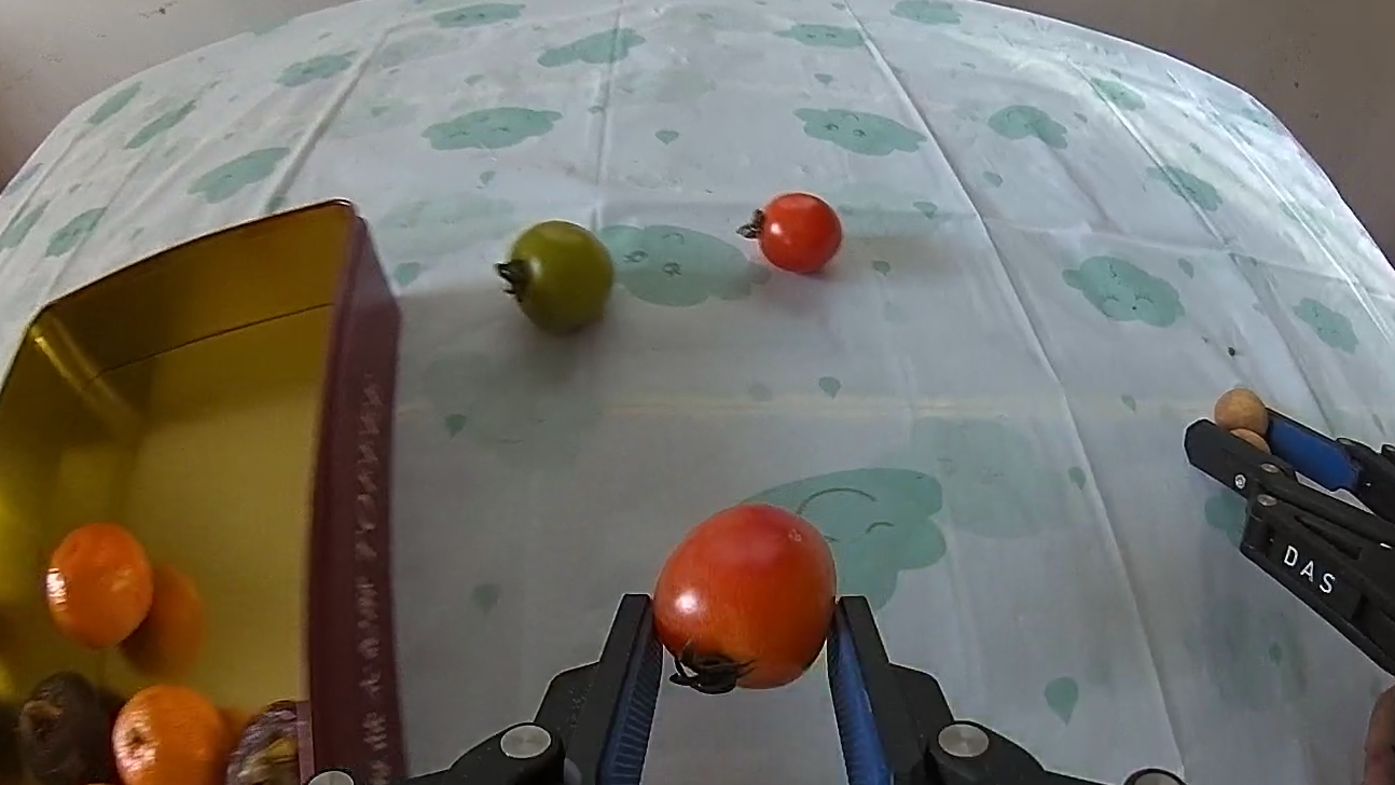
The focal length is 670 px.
How far from the camera would you say the glossy red tomato seen at (x=745, y=611) is? A rough figure will do. Tell me briefly. Depth: 105 mm.
Any idea how wide the glossy red tomato seen at (x=745, y=611) is? A rough figure will do. Tell me briefly. Around 31 mm, I'd say.
Can you estimate how wide the green tomato seen at (x=562, y=274) actually is? A rough figure will do. Tell me briefly. Looks like 34 mm.
Of the two, the gold-lined tin and the green tomato seen at (x=562, y=274), which is closest to the camera? Tell me briefly. Should be the gold-lined tin.
how far away is the green tomato seen at (x=562, y=274) from the glossy red tomato seen at (x=745, y=611)
A rough figure will do. Tell me briefly. Looks like 137 mm.
